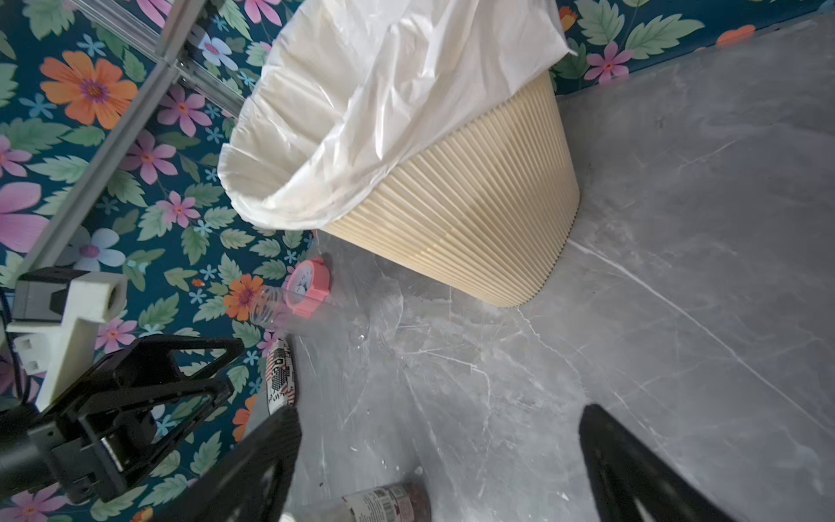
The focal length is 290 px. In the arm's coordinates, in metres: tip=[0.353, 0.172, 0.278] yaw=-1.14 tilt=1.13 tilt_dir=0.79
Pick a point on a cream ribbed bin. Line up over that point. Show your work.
Cream ribbed bin: at (468, 214)
Where the gripper would land: (600, 440)
Gap right in the image ≈ -0.014 m
Gap up in the image ≈ 0.125 m
Image right, in the arm's axes = (cos(yaw), sin(yaw)) = (cos(-1.14), sin(-1.14)) = (0.418, -0.909)
Image up, in the arm's axes = (-sin(yaw), cos(yaw)) = (0.909, 0.418)
Move = gap right × image right + gap up × image up = -0.014 × (0.418, -0.909) + 0.125 × (0.909, 0.418) = (0.108, 0.065) m
Goal = tip + move = (0.353, 0.172) + (0.108, 0.065) = (0.461, 0.237) m
Distance to move = √(0.108² + 0.065²) = 0.126 m
Lined up to begin with (within 0.02 m)? 0.126 ≥ 0.02, so no
